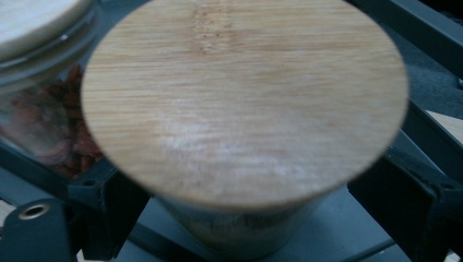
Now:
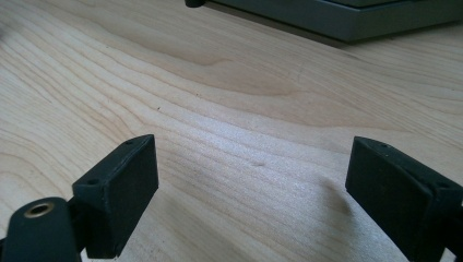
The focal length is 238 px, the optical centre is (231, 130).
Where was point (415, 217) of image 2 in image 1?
on the gripper
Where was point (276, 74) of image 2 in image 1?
out of view
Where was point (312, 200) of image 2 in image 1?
out of view
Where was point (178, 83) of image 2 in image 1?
out of view
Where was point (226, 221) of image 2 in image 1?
out of view
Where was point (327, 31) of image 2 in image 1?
out of view
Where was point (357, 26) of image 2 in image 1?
out of view
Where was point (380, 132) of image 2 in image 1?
out of view
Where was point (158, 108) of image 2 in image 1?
out of view
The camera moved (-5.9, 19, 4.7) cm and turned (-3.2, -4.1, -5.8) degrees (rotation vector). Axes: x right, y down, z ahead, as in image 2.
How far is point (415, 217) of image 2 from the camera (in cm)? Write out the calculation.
Same point in image 1: it moves with the camera, so can't triangulate
Depth by eye: about 6.1 cm
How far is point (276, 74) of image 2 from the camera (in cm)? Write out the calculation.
Same point in image 1: out of view, so can't triangulate
Depth by eye: about 14.6 cm
